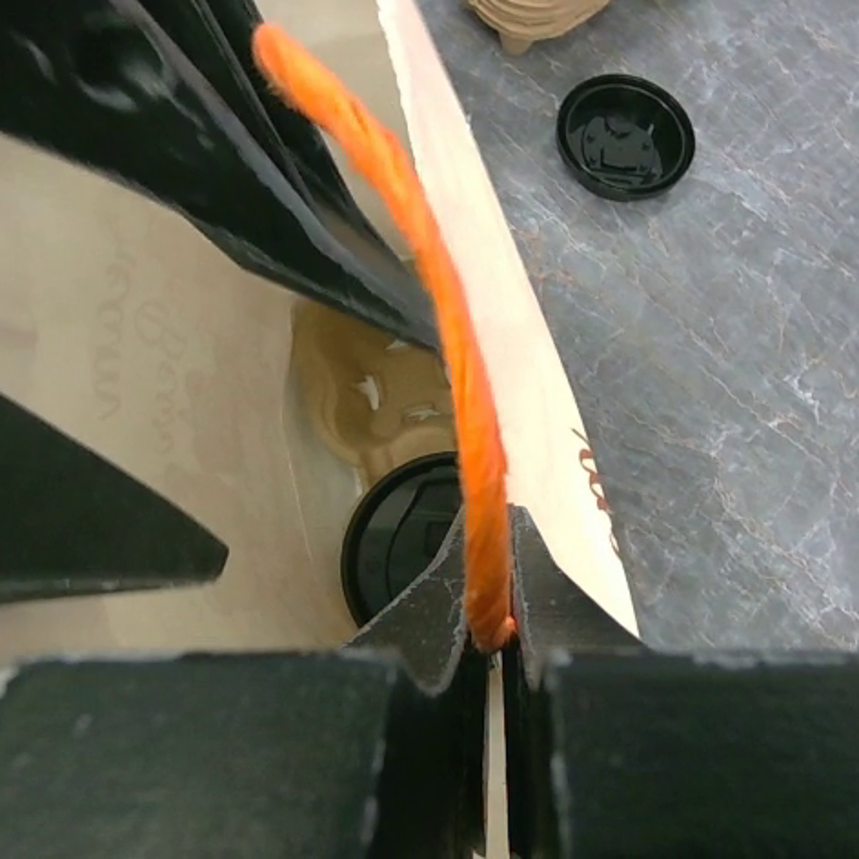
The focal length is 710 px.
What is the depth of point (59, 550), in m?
0.127
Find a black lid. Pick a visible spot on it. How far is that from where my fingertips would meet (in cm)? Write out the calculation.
Where the fingertips would meet: pixel (497, 523), depth ≈ 14.9 cm
Black lid: pixel (625, 131), depth ≈ 46.9 cm
Ahead = object depth - fingertip depth = 46.9 - 14.9 = 32.0 cm
Right of the fingertips ≈ 8.0 cm
Down from the fingertips ≈ -21.4 cm
Distance = sqrt(ahead^2 + right^2 + down^2) = sqrt(32.0^2 + 8.0^2 + (-21.4)^2) = 39.3 cm
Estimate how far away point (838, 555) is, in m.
0.432
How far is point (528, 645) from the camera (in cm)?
7.9
